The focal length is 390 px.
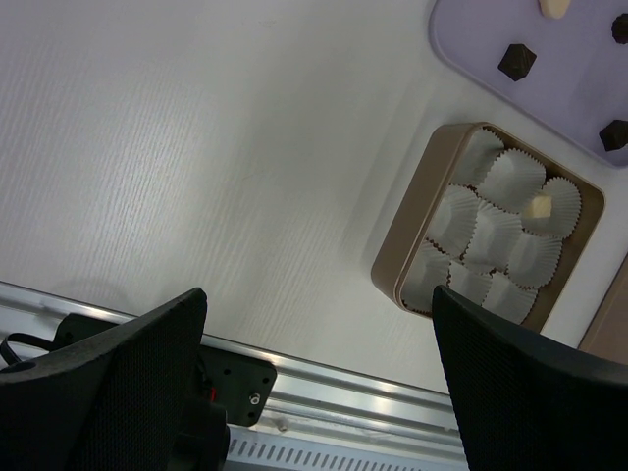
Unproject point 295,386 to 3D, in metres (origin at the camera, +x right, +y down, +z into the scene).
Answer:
(-0.025, 0.158, 0.407)

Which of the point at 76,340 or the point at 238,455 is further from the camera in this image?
the point at 238,455

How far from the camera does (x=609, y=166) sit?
44.4 cm

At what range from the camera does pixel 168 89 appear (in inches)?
12.23

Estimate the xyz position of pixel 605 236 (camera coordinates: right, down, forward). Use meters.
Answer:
(0.357, 0.000, 0.475)

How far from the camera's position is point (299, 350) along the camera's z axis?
399 millimetres

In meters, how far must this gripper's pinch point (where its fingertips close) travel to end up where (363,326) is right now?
0.279

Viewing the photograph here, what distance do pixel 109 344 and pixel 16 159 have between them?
0.955ft

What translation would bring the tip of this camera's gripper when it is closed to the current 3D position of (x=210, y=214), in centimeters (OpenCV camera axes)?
(-9.5, -3.9, 19.4)

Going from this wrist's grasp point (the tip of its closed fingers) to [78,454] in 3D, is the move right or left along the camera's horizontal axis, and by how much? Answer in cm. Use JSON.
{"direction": "left", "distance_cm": 4.3}

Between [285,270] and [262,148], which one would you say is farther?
[285,270]

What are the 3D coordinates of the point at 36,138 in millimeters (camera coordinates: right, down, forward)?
(-219, -76, 294)

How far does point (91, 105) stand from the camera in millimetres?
299

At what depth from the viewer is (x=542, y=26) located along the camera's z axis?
1.255 feet

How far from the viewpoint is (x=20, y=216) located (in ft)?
0.996

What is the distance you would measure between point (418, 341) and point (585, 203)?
0.764 ft

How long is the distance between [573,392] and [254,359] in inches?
13.81

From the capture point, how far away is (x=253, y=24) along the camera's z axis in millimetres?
316

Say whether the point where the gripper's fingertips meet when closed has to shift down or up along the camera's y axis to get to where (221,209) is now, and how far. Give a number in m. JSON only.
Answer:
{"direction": "up", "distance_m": 0.043}

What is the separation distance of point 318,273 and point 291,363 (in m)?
0.101

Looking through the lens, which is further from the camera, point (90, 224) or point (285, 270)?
point (285, 270)

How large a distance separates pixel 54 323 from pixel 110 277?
0.060 metres

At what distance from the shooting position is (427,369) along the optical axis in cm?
45.0

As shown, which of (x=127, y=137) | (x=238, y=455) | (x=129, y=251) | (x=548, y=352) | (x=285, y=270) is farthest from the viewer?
(x=238, y=455)

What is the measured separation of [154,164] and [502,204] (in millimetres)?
332

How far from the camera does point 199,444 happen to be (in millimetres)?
240

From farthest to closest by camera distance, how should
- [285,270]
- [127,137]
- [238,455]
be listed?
[238,455] → [285,270] → [127,137]
